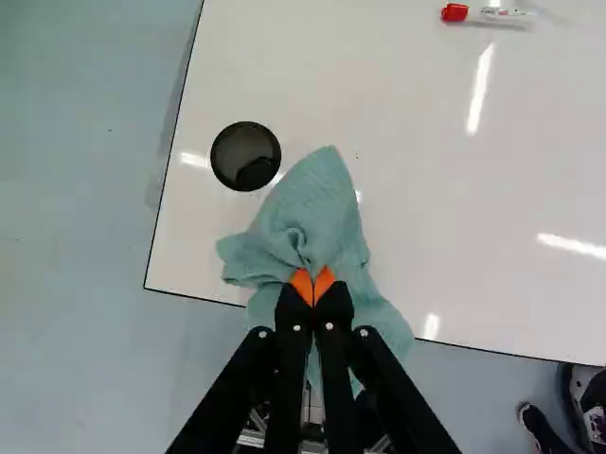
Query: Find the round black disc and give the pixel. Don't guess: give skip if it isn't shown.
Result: x=244, y=156
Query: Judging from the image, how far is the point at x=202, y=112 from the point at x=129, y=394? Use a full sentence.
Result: From the point at x=202, y=112 to the point at x=129, y=394 it is 137.4 cm.
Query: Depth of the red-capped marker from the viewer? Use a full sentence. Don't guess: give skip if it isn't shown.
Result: The red-capped marker sits 27.4 cm from the camera.
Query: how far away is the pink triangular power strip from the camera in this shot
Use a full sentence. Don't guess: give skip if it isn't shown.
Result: skip
